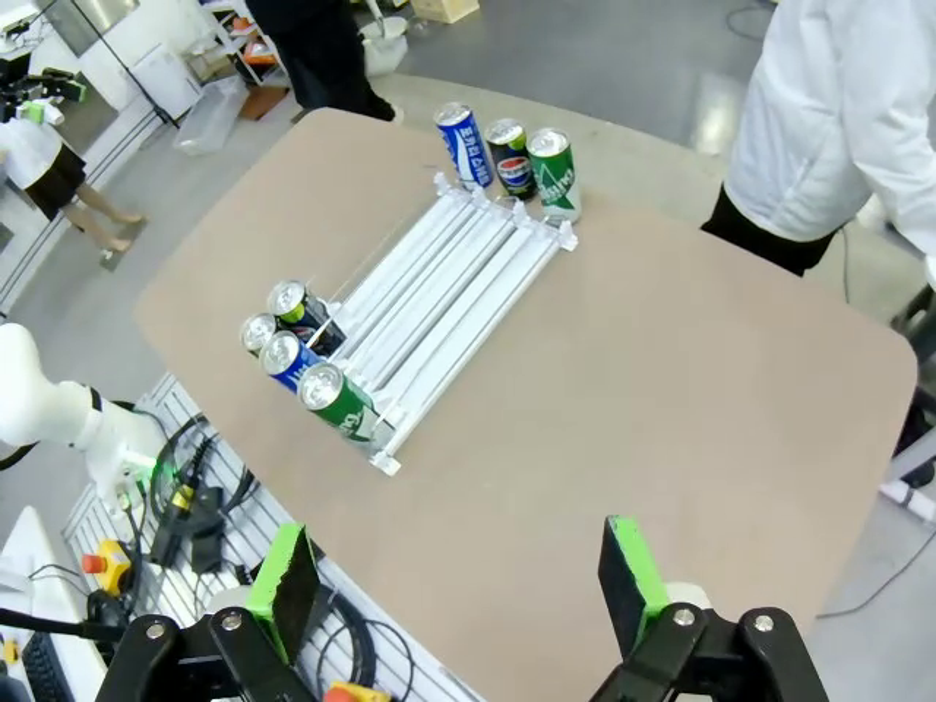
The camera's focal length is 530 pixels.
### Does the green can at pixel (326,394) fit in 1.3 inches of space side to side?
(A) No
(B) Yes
(A)

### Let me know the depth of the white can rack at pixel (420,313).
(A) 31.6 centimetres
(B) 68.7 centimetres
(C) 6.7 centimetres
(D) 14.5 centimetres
(B)

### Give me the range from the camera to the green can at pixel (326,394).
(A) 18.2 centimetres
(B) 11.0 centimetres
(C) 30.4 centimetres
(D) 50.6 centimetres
(D)

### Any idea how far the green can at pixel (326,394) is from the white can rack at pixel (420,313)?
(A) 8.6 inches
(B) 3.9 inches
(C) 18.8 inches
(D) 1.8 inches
(A)

